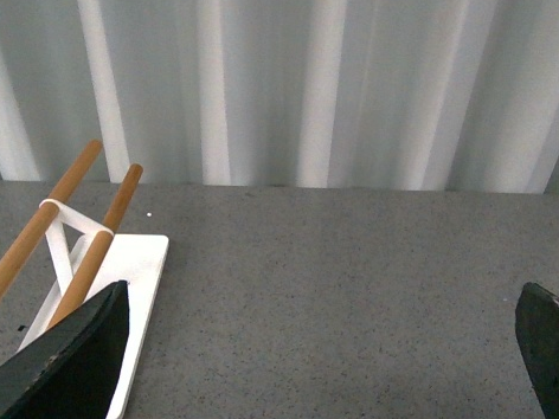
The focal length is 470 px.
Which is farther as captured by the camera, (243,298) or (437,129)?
(437,129)

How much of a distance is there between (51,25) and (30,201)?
0.768ft

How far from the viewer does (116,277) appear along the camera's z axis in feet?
1.68

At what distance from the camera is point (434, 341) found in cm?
46.1

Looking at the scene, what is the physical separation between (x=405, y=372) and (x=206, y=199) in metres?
0.36

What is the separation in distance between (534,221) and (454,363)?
31.5 centimetres

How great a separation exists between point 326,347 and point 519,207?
411 millimetres

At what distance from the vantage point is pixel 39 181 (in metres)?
0.68

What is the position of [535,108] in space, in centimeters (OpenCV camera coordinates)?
(35.8, -14.2, 65.6)

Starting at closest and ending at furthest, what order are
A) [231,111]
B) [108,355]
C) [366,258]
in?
[108,355] → [366,258] → [231,111]

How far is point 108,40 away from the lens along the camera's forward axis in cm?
57.2

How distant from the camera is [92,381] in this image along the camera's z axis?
0.08m

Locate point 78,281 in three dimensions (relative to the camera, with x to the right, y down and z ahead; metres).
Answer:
(-0.150, 0.054, 0.352)

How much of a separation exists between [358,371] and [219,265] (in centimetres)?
19.8

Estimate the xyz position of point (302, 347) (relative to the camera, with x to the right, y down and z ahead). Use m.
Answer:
(0.022, 0.130, 0.447)

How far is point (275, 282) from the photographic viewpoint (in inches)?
20.57

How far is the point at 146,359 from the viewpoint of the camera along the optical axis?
0.43 meters

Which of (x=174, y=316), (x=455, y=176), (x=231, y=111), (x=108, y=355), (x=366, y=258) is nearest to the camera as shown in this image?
(x=108, y=355)

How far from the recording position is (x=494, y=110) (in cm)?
68.8

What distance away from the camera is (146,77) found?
63.4 cm

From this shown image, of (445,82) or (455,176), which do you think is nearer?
(445,82)

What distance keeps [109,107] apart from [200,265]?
256mm

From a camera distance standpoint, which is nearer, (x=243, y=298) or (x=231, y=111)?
(x=243, y=298)
